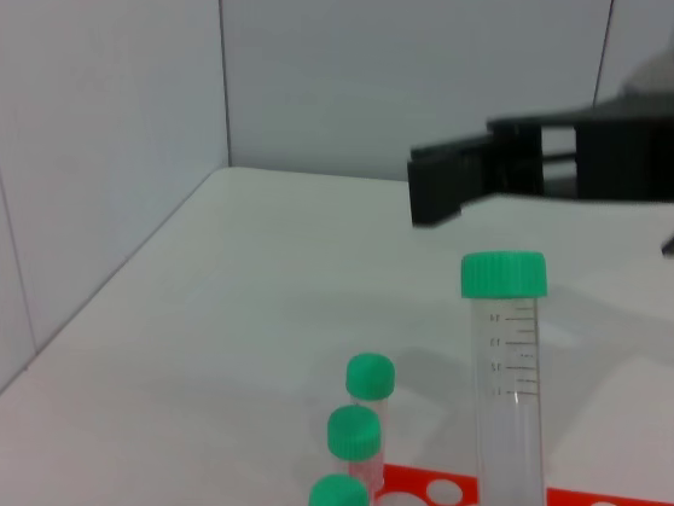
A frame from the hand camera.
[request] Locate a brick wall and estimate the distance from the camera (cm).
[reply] Not in the image.
